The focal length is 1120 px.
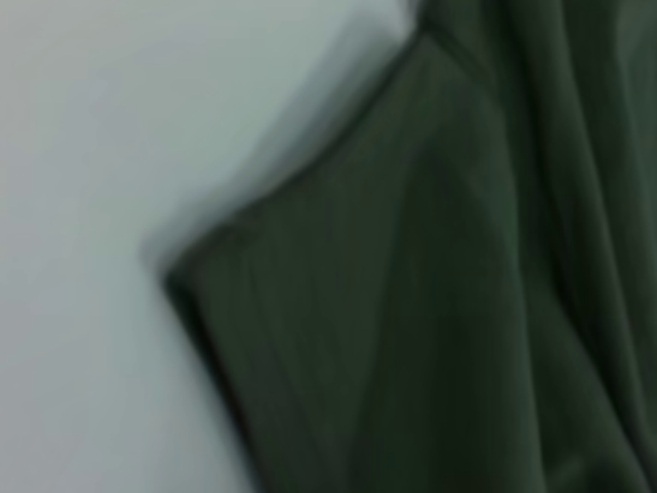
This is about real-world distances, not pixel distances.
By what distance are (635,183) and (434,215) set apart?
0.214ft

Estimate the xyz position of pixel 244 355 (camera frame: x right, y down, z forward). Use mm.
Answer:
(-13, 17, 178)

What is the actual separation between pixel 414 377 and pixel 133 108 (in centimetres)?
7.5

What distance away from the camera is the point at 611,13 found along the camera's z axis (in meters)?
0.273

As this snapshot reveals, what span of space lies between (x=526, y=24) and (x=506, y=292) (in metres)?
0.059

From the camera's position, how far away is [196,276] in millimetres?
173

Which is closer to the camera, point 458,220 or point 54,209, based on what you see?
point 54,209

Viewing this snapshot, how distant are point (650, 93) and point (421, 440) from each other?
0.139 m

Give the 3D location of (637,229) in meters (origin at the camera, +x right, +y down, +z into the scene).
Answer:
(0.070, -0.004, 0.258)

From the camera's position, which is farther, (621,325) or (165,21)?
(621,325)

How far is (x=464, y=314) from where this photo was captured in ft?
0.706

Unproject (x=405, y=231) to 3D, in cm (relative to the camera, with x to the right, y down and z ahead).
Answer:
(1.5, -0.3, 21.5)

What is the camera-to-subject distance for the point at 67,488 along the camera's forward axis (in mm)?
150

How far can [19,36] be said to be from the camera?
15.5 cm

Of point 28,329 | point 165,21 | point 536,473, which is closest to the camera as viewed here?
point 28,329

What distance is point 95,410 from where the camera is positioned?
0.155 meters

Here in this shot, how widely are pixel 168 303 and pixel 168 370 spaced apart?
1.0 centimetres

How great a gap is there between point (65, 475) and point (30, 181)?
0.131 ft

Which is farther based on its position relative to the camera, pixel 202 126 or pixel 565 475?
pixel 565 475

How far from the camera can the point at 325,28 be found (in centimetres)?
20.6

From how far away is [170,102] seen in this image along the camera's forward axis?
174mm

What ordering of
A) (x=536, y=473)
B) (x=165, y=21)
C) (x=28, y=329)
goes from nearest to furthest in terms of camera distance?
1. (x=28, y=329)
2. (x=165, y=21)
3. (x=536, y=473)

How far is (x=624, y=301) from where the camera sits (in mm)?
247
